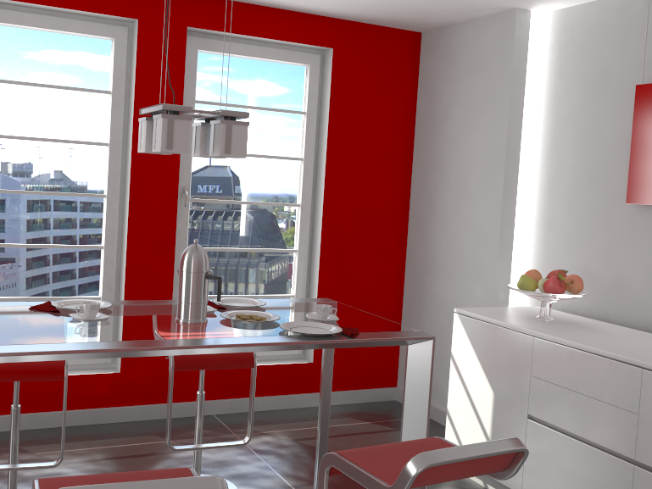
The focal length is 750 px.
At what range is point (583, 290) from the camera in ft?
13.8

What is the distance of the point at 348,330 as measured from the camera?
262 cm

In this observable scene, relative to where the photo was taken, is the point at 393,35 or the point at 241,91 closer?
the point at 241,91

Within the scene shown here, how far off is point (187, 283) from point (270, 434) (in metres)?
2.19

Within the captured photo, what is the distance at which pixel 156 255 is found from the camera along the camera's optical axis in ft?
14.8

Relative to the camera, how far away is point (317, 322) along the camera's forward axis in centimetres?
267

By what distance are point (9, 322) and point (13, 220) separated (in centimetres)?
205

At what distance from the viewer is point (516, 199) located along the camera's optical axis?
15.4 feet

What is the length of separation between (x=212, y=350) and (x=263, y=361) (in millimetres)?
2758

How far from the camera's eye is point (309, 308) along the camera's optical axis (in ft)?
10.0

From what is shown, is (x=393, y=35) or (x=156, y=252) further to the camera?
(x=393, y=35)

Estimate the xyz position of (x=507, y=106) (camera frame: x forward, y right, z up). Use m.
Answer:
(4.46, 1.07, 0.81)

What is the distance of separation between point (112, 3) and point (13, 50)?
2.02 feet

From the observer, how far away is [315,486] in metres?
3.31

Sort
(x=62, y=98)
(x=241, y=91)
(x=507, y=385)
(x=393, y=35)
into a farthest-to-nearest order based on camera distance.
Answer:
(x=393, y=35) > (x=241, y=91) > (x=62, y=98) > (x=507, y=385)

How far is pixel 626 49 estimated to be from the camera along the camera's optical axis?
398 centimetres

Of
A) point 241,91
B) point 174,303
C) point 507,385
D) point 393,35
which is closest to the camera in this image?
point 174,303

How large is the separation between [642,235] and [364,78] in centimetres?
208

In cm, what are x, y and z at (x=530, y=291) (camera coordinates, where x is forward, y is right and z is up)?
(378, 101, -23)

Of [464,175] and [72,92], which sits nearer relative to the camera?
[72,92]

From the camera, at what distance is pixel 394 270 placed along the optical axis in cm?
533

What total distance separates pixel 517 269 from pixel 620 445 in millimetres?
1660

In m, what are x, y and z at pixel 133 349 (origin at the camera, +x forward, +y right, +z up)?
(2.15, -0.55, -0.30)
